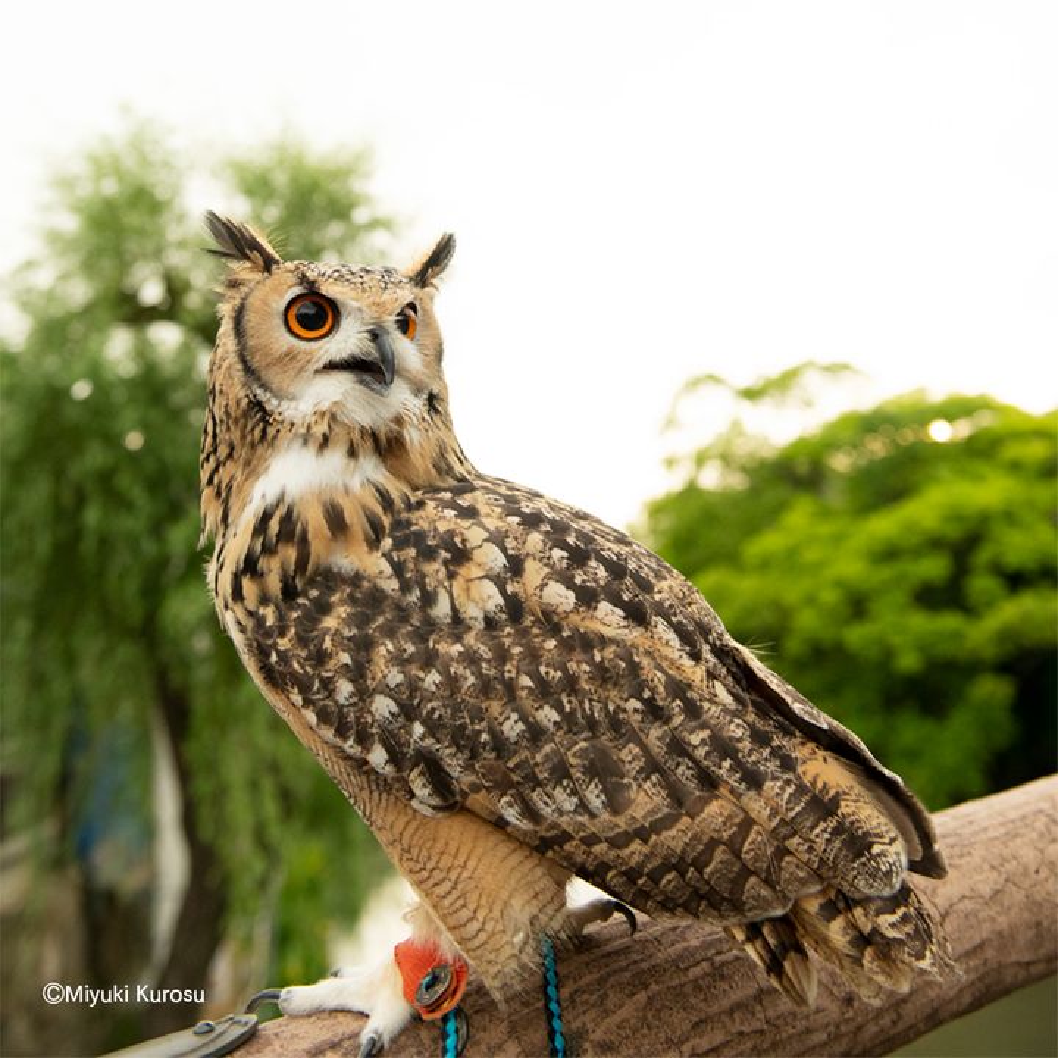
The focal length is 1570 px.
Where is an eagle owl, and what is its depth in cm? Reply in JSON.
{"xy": [513, 673], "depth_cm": 78.8}
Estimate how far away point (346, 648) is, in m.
0.79
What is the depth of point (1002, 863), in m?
1.04
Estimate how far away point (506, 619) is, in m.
0.80
